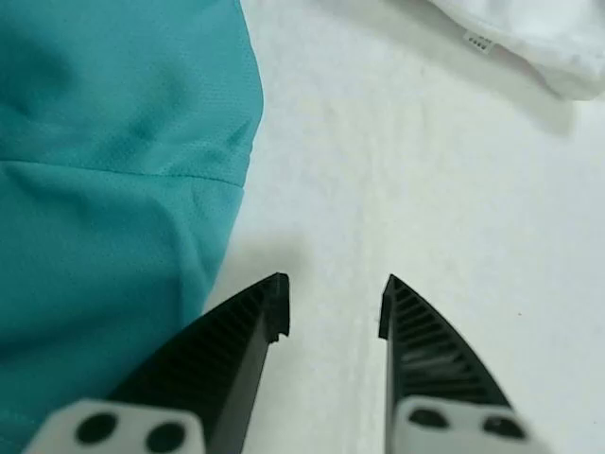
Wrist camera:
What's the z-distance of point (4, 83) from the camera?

12.8 cm

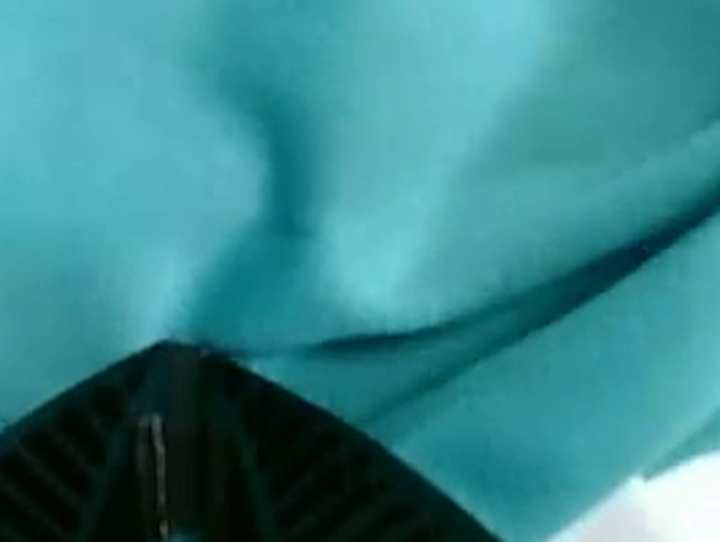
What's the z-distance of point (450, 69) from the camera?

13.0 cm

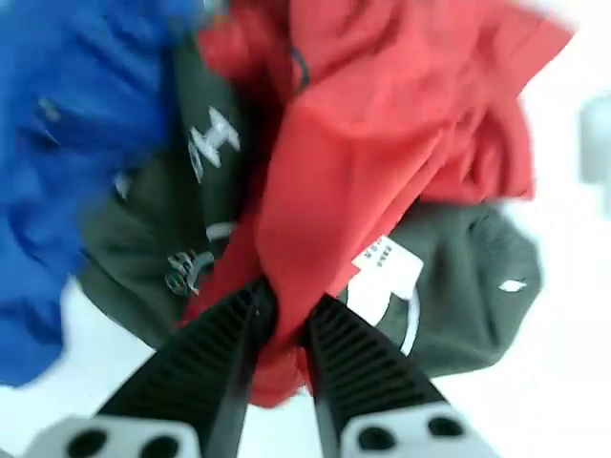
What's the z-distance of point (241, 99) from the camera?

21.2 cm

